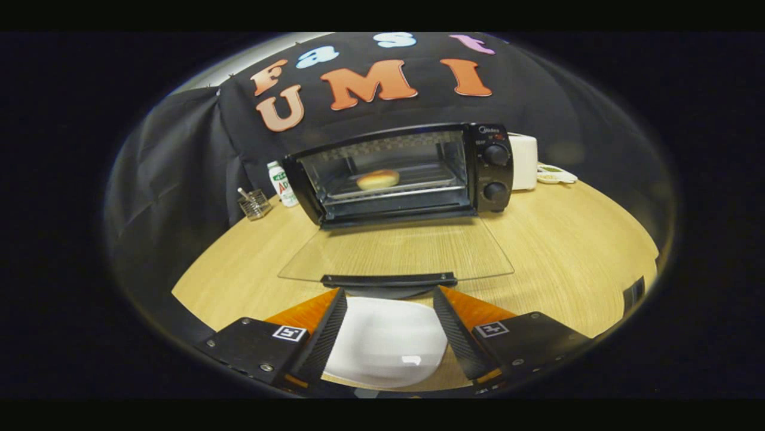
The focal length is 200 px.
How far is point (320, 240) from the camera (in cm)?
36.6
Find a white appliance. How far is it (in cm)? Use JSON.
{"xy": [525, 161], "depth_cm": 34.0}
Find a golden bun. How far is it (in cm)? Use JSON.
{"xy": [378, 179], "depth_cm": 33.2}
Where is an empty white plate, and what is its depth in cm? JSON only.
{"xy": [385, 341], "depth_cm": 15.4}
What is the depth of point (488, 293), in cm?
18.2
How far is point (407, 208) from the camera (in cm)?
33.1
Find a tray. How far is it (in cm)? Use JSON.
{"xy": [418, 179], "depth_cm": 35.2}
